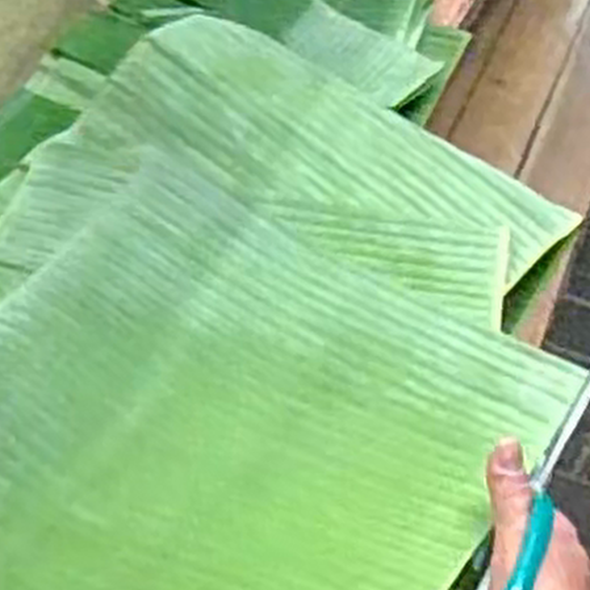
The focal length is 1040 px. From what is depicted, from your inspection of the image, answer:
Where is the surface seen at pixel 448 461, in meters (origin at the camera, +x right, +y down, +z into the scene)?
(0.086, 0.093, 0.592)

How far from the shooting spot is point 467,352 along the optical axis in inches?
25.80

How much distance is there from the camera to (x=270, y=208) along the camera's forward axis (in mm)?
737

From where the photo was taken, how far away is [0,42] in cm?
81.5

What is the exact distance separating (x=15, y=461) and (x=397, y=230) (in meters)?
0.288

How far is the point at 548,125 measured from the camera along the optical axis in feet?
3.995

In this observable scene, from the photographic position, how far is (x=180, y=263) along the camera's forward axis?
71.9 centimetres

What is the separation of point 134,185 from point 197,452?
9.08 inches

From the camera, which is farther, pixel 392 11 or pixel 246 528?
pixel 392 11

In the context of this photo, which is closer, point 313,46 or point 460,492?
point 460,492

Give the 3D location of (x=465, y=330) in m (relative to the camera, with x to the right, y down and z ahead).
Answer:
(0.109, 0.022, 0.665)

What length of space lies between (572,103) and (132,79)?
0.627m

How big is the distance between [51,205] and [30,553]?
0.270m

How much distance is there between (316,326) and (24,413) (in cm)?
18.8

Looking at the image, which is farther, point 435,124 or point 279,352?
point 435,124

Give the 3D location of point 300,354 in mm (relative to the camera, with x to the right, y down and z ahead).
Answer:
(3, 37, 664)

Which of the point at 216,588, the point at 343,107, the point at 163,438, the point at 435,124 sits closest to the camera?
the point at 216,588

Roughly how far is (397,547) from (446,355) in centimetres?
14.1

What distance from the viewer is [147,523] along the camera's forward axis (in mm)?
587

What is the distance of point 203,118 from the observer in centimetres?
78.3

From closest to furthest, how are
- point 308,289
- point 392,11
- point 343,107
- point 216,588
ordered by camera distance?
point 216,588 < point 308,289 < point 343,107 < point 392,11

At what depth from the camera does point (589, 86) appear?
1.248 meters

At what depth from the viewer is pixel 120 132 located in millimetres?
792
